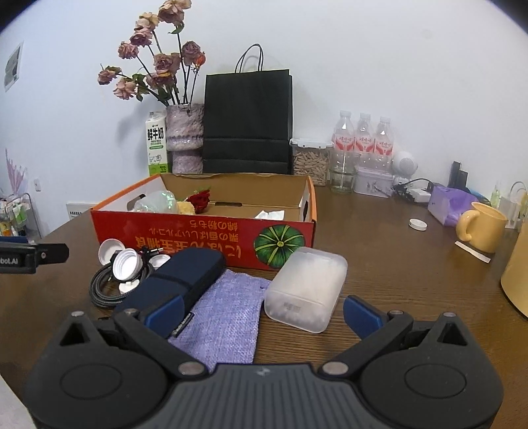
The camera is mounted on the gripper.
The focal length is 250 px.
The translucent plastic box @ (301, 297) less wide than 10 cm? yes
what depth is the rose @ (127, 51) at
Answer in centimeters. 48.0 cm.
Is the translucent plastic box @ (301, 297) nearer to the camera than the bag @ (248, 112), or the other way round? The translucent plastic box, it seems.
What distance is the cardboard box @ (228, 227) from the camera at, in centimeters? 28.0 cm, roughly.
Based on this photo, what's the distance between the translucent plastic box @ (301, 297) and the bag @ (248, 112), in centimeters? About 56.8 cm, straight-line.
